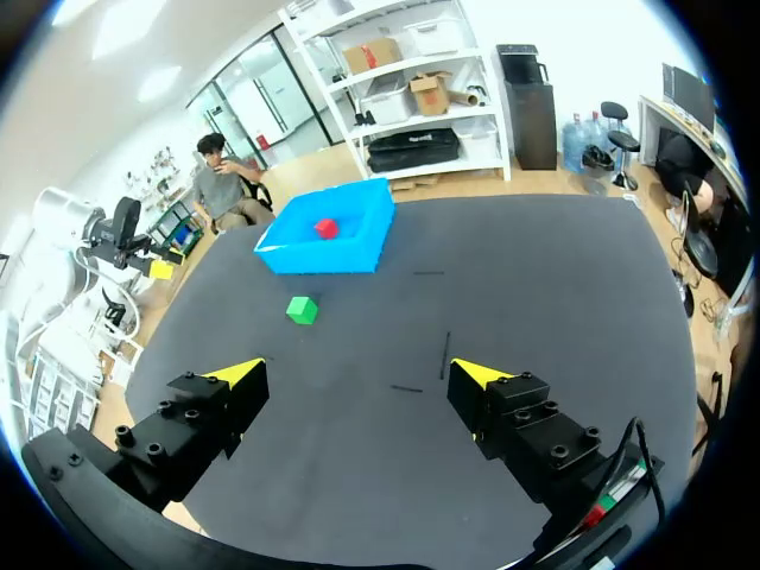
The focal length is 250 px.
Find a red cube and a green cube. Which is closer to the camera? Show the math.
Red cube: pixel (325, 226), depth: about 46.2 cm
Green cube: pixel (302, 309), depth: about 35.1 cm
Depths: 35.1 < 46.2
Closer to the camera: green cube
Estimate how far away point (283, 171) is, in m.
3.56
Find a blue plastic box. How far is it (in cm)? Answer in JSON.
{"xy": [291, 246], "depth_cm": 38.7}
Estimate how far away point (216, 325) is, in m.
0.46
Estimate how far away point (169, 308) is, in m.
0.61
